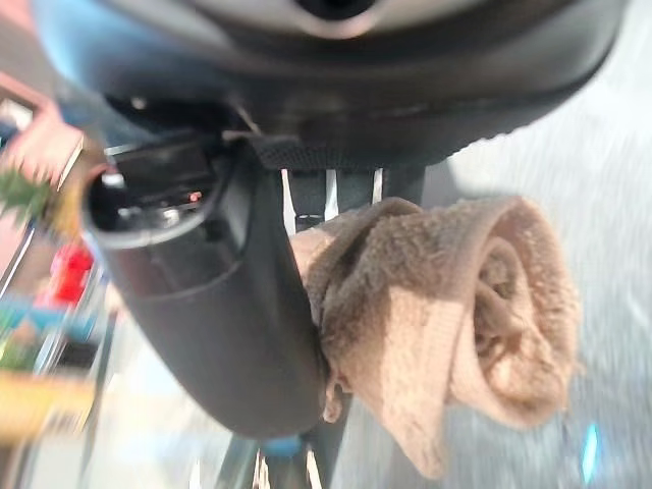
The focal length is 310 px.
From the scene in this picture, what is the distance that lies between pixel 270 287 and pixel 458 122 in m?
0.047

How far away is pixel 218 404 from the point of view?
73mm

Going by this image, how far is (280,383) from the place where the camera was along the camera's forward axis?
7.2cm

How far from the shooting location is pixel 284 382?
72 mm

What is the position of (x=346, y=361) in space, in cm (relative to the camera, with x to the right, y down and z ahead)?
(0.5, 2.4, 7.1)

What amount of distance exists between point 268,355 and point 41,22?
64 millimetres

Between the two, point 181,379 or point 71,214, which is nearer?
point 181,379

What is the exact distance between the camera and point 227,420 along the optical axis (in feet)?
0.249

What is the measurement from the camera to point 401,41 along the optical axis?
0.138 feet

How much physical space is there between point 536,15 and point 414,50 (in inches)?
0.60

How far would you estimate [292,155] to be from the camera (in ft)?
0.215

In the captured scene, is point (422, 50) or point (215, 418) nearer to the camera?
point (422, 50)

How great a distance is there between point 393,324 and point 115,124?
2.45 inches

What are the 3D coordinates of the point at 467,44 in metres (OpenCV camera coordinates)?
(0.020, -0.029, 0.042)

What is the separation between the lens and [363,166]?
0.070 m

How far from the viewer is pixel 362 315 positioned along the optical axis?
69 millimetres

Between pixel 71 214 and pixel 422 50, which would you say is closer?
pixel 422 50

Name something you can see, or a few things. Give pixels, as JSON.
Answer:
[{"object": "bunched cloth", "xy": [457, 306]}]
